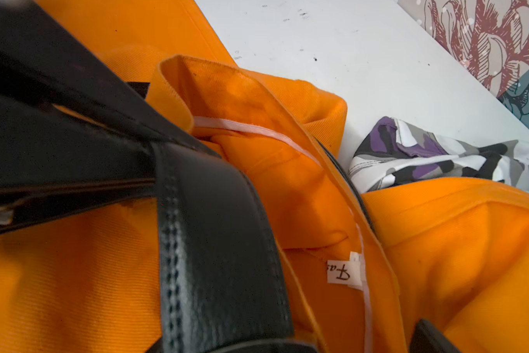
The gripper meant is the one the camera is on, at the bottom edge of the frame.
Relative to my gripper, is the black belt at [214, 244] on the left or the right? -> left
